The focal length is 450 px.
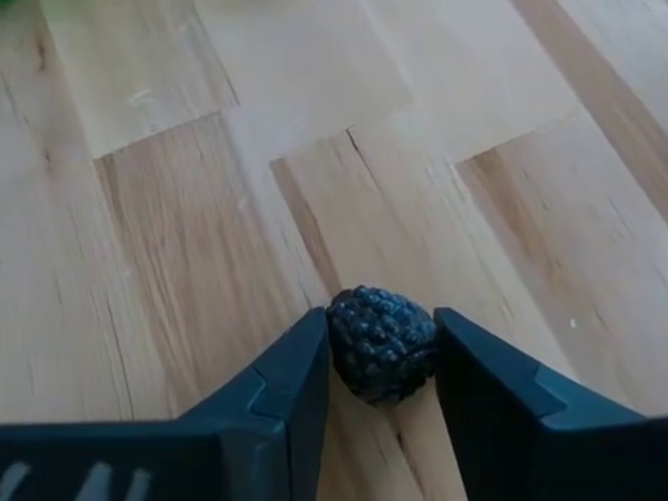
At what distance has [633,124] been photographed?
0.424 feet

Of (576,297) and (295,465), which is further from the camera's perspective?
(576,297)

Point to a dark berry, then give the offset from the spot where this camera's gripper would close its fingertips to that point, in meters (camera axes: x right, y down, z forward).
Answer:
[380,343], offset (-0.002, 0.001, -0.011)

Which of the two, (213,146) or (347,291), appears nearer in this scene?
(347,291)

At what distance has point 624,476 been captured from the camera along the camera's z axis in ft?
0.141

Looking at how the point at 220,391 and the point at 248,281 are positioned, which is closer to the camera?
the point at 220,391

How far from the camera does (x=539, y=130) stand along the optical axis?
12.9cm

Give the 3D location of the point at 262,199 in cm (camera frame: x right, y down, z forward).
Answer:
(-1.9, -1.4, 12.3)

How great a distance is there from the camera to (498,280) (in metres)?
0.116

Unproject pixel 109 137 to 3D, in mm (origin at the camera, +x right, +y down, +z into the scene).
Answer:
(-64, -32, 129)

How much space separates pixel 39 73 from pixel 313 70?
82mm

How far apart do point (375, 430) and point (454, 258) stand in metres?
0.047

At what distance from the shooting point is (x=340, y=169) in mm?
126

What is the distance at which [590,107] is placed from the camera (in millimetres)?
131

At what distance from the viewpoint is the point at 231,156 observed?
0.416ft

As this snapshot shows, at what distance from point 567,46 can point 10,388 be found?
0.591 feet

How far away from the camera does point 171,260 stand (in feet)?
0.388

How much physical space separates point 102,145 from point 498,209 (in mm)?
112
